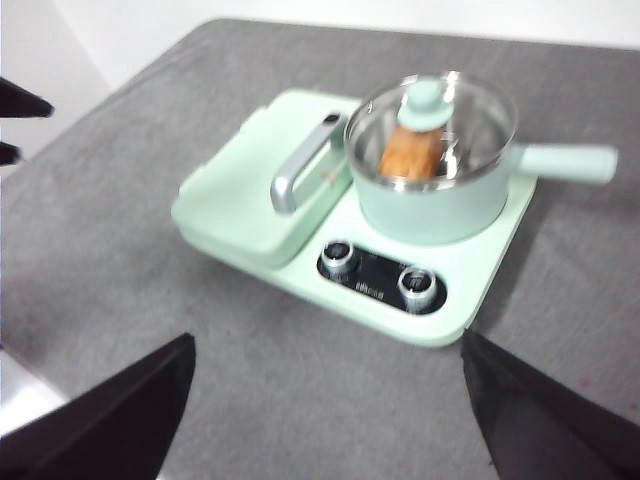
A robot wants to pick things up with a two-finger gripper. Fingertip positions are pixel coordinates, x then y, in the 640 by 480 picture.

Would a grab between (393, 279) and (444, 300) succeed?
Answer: Yes

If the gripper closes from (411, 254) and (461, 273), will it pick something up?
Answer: No

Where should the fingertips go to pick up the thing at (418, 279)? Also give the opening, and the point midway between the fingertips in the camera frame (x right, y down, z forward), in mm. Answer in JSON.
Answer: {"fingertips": [[387, 293], [447, 289]], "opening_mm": 54, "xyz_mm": [82, 49, 412]}

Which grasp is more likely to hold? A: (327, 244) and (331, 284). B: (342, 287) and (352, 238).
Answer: A

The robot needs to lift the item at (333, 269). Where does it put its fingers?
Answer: [[307, 249], [376, 273]]

